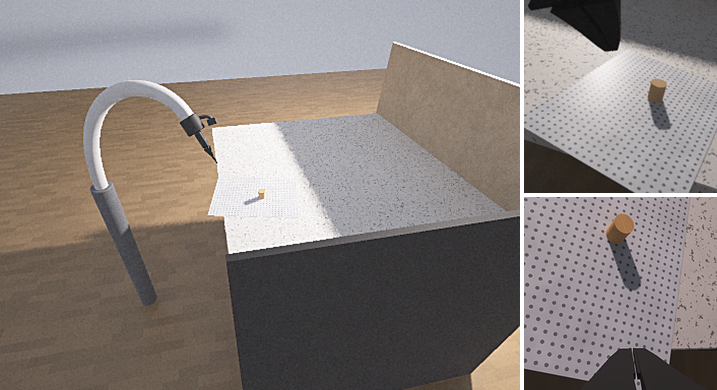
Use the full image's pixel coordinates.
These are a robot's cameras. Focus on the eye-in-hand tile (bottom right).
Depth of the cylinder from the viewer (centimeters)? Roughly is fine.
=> About 29 cm.
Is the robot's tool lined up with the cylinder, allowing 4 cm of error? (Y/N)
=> N
